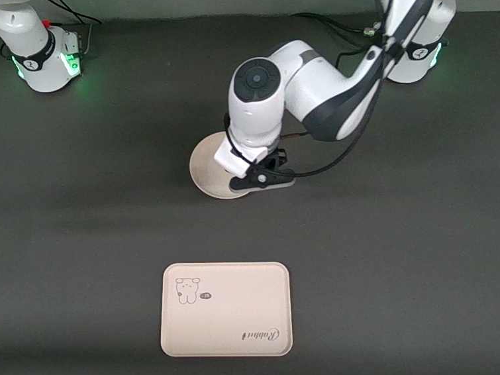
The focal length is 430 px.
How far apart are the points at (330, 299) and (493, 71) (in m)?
0.821
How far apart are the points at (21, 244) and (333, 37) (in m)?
1.059
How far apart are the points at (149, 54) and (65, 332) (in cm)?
81.8
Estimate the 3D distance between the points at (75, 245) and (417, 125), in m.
0.965
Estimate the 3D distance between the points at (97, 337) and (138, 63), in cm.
79.1
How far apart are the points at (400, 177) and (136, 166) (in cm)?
70.0
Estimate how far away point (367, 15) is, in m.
1.317
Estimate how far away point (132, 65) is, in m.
1.289
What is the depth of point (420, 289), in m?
1.020
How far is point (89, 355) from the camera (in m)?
1.003
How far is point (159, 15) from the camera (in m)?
1.347
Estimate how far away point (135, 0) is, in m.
1.300
